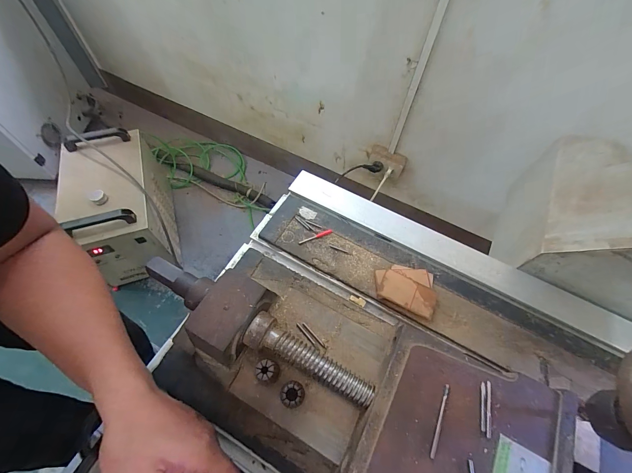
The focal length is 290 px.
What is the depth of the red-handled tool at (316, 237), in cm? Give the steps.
Edges: (298, 243), (332, 230)
Physical size across the line of sight ≈ 5.0 cm
Size in pixels = √((332 − 298)² + (243 − 230)²) = 36 px
Distance from the camera = focal length × physical size ÷ size in pixels = 290 × 5.0 ÷ 36 = 40.3 cm
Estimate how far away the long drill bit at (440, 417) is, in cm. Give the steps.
Edges: (448, 384), (431, 459)
Physical size across the line of sight ≈ 5.5 cm
Size in pixels = √((448 − 431)² + (459 − 384)²) = 77 px
Distance from the camera = focal length × physical size ÷ size in pixels = 290 × 5.5 ÷ 77 = 20.7 cm
